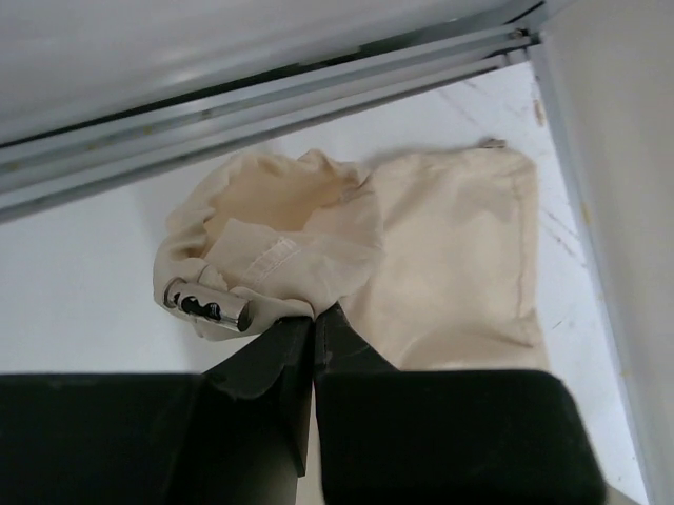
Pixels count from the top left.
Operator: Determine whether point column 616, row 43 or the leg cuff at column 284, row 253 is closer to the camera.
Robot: leg cuff at column 284, row 253
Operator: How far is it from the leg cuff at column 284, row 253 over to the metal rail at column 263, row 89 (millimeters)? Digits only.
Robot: 297
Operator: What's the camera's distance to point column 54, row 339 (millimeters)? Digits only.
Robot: 303
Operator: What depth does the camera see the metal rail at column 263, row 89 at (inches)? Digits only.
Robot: 14.8
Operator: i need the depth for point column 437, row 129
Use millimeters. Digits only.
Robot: 407
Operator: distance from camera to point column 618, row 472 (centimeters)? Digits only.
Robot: 50.4
